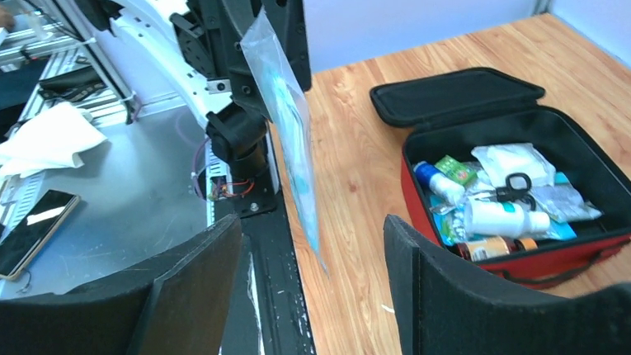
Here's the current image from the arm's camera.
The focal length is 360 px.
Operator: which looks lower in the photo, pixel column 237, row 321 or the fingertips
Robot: pixel column 237, row 321
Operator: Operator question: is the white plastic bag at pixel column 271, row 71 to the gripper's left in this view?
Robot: yes
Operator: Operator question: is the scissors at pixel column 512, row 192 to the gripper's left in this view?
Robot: no
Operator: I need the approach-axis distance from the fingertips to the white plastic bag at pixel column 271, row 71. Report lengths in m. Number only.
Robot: 0.087
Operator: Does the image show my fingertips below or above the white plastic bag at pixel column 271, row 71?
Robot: below
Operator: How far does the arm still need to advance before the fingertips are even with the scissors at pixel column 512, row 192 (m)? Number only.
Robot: 0.222
